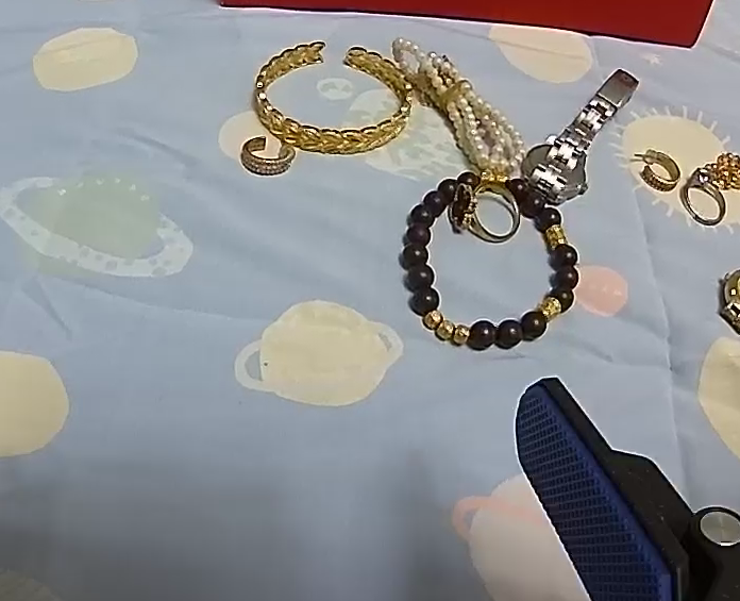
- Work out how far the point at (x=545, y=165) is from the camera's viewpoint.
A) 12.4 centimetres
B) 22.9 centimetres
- B)
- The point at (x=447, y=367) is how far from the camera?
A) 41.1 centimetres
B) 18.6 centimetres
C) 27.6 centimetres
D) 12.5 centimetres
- B)
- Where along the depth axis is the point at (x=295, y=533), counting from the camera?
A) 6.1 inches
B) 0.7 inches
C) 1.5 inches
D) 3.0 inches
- A)
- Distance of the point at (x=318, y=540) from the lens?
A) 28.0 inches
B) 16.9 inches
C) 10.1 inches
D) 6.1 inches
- D)
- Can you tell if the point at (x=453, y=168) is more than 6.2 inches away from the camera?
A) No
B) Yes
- B)
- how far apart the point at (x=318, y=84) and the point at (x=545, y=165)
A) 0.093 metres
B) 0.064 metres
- A)
